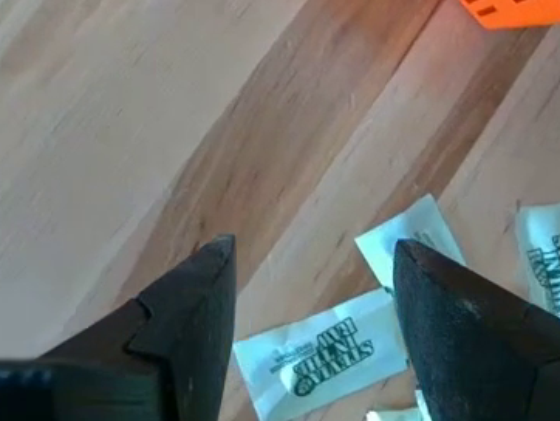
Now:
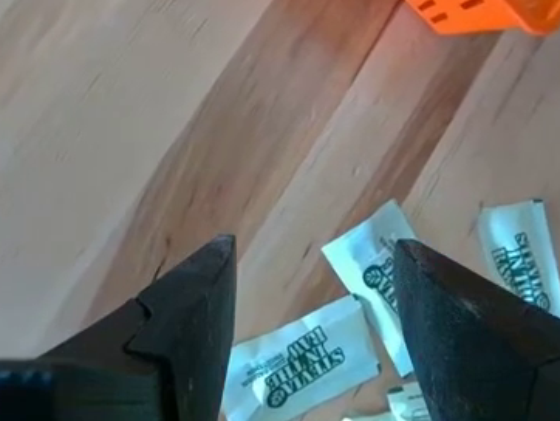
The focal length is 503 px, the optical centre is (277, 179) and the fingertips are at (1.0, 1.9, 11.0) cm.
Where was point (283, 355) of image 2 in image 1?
[313, 344]
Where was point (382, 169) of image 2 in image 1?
[420, 163]
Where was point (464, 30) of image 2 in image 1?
[512, 24]
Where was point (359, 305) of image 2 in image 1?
[390, 298]
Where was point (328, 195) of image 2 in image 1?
[364, 187]
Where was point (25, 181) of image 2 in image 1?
[65, 158]
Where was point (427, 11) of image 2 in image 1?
[474, 4]
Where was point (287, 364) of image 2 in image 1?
[316, 353]
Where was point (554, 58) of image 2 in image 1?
out of view
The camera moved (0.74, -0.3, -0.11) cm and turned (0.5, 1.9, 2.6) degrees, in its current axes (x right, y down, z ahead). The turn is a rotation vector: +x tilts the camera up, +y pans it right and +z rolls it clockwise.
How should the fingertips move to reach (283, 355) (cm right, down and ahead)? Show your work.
Match in image 1: (313, 344)
Lens distortion: small
Without the rotation = (313, 344) rotated by (-0.5, -1.9, -2.6) degrees = (304, 347)
Disparity in x = 304 - 283 = 21 px
Pixels from centre = 304 - 277 = 27 px
Depth = (focal length * move right - pixels from centre * move ahead) / disparity = (503 * 0.74 - 27 * (-0.11)) / 21 = (372.22 - (-2.97)) / 21 = 375.19 / 21 = 17.9 cm
Right of the camera = (x - centre x) * depth / focal length = (283 - 277) * 17.9 / 503 = 0.2 cm
Down from the camera = (y - centre y) * depth / focal length = (355 - 179) * 17.9 / 503 = 6.3 cm
From the fingertips = (right, down, depth) - fingertips = (0.2, 6.3, 17.9) - (1.0, 1.9, 11.0) = (-0.8, 4.4, 6.9) cm
If I closed now, would that point be between the fingertips? no
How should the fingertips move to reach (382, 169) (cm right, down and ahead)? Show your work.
Match in image 1: (420, 163)
Lens distortion: small
Without the rotation = (420, 163) rotated by (-0.5, -1.9, -2.6) degrees = (401, 161)
Disparity in x = 401 - 382 = 19 px
Pixels from centre = 401 - 277 = 124 px
Depth = (focal length * move right - pixels from centre * move ahead) / disparity = (503 * 0.74 - 124 * (-0.11)) / 19 = (372.22 - (-13.64)) / 19 = 385.86 / 19 = 20.3 cm
Right of the camera = (x - centre x) * depth / focal length = (382 - 277) * 20.3 / 503 = 4.2 cm
Down from the camera = (y - centre y) * depth / focal length = (169 - 179) * 20.3 / 503 = -0.4 cm
From the fingertips = (right, down, depth) - fingertips = (4.2, -0.4, 20.3) - (1.0, 1.9, 11.0) = (3.2, -2.3, 9.3) cm
If I closed now, would that point be between the fingertips? no
